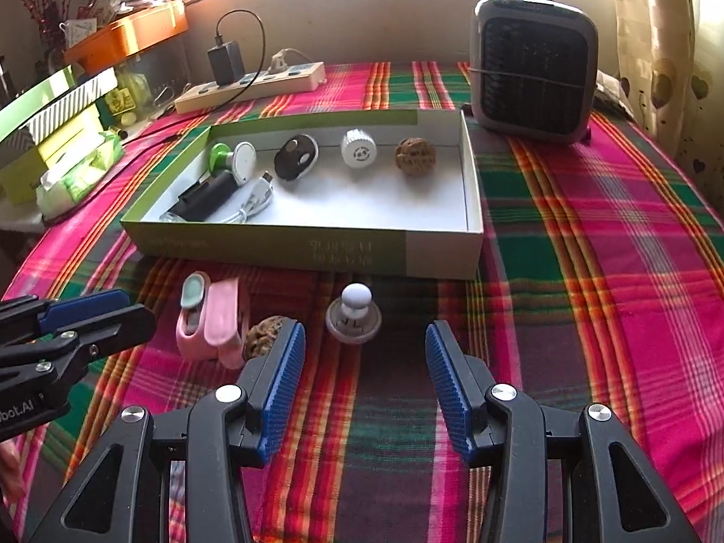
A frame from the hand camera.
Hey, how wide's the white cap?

0.027 metres

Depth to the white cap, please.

0.248 metres

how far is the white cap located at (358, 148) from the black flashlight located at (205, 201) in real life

0.123 metres

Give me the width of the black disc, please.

0.041 metres

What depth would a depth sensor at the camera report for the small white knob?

0.145 metres

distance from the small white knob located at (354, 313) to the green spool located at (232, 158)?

0.172 metres

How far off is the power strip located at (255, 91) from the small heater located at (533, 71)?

0.378 metres

